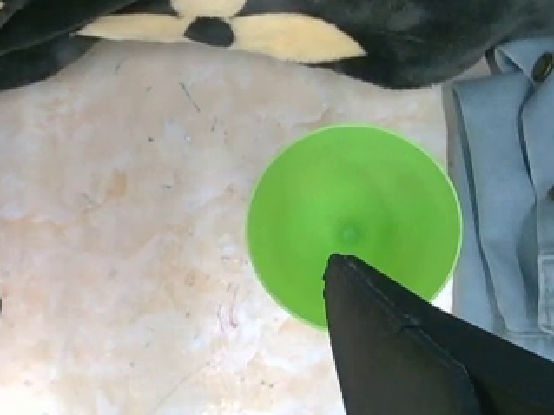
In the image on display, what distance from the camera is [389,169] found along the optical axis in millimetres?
278

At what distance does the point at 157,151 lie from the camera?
1.487 feet

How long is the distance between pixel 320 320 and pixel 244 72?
0.743ft

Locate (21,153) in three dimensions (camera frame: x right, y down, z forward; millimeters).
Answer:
(-181, -38, 462)

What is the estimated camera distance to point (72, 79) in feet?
1.517

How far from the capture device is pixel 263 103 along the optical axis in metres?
0.449

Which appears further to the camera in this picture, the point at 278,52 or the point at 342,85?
the point at 342,85

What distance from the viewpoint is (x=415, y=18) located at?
363mm

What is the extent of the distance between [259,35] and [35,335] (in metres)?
0.251

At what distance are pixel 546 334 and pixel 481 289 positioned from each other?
41 mm

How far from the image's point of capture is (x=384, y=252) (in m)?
0.281

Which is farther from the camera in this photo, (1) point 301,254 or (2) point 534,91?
(2) point 534,91

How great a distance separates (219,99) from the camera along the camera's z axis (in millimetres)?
452

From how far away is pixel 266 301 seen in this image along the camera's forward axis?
440mm

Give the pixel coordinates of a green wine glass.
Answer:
(355,216)

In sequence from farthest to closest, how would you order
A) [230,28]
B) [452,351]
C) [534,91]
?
[534,91] > [230,28] > [452,351]

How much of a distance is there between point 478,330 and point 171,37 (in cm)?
32.6

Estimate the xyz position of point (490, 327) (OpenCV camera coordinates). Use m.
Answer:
(0.120, 0.068, 0.410)
